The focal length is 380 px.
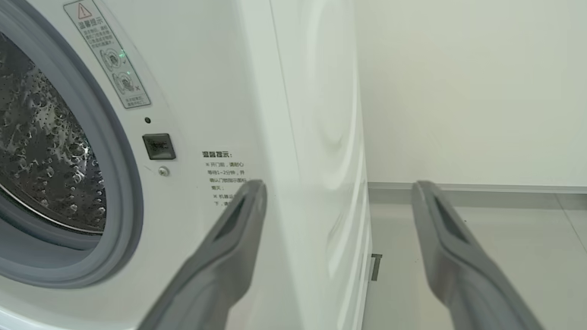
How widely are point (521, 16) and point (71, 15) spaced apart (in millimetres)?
778

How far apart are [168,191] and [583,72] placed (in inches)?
32.97

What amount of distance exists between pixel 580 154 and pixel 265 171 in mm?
850

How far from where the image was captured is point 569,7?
687 millimetres

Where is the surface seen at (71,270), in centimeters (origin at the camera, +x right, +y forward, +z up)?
(-23.3, 40.0, -11.1)

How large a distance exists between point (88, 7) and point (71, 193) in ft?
0.95

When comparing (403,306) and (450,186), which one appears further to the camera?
(450,186)

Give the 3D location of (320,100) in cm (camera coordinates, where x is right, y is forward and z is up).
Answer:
(2.7, 39.4, 6.8)

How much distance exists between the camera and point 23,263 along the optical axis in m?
0.43

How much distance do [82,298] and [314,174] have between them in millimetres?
299

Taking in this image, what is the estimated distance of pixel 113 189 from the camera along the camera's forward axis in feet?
1.08

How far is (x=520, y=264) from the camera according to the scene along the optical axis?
2.430 feet

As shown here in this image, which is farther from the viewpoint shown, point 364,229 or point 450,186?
point 450,186

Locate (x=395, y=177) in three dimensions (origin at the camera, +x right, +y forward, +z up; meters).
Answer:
(0.261, 0.949, -0.032)

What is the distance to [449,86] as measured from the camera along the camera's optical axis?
815 millimetres

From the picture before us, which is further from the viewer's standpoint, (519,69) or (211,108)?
(519,69)

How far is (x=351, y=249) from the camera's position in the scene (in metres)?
0.56

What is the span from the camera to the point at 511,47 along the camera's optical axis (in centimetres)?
74.7

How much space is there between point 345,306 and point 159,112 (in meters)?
0.37

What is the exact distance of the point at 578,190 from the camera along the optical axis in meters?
0.83

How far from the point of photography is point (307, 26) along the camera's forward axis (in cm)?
35.3

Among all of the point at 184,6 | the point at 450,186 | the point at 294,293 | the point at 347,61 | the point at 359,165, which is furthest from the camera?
the point at 450,186

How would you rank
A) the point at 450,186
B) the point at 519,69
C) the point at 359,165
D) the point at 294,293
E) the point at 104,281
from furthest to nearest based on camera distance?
the point at 450,186 → the point at 519,69 → the point at 359,165 → the point at 104,281 → the point at 294,293
